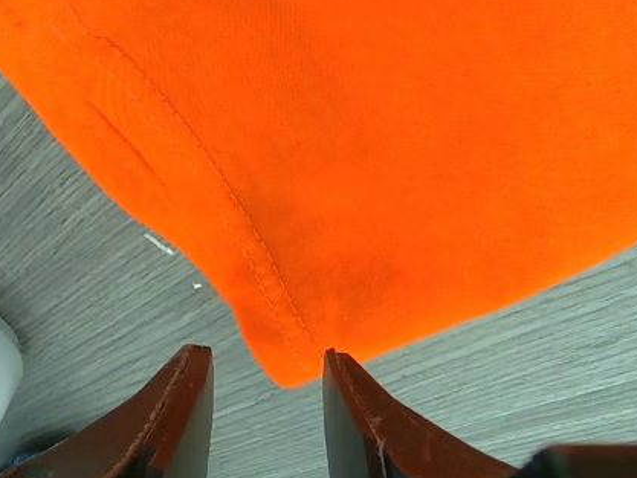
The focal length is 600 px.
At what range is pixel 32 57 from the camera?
15.6 centimetres

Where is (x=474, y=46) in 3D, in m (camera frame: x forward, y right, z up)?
(0.127, 0.031, 0.039)

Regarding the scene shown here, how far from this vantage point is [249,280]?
0.169 m

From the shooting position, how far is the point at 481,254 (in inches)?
5.81

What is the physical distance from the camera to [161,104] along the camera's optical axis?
0.498 ft

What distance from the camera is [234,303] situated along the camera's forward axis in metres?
0.175

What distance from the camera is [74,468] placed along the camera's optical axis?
0.071 m

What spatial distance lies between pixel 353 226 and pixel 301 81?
0.039 m

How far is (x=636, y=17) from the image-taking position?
11.5 centimetres

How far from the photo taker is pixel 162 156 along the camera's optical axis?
160 mm

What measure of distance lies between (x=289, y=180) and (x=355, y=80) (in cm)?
3.1

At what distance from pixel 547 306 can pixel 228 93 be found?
98 millimetres

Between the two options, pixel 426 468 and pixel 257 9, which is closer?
pixel 426 468

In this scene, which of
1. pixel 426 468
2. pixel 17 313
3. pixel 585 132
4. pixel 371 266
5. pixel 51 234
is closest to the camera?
pixel 426 468

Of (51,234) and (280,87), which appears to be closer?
(280,87)

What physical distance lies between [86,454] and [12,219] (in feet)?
0.487

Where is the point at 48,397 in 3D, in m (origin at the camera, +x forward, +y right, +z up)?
(0.250, -0.118, -0.069)

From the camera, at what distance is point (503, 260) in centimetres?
14.6

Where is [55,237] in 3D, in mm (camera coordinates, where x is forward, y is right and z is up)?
(199, -89, 1)

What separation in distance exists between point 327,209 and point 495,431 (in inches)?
3.58

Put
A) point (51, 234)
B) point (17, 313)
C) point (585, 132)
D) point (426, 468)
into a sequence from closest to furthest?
point (426, 468) → point (585, 132) → point (51, 234) → point (17, 313)

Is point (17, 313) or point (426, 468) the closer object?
point (426, 468)

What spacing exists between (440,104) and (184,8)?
61 mm
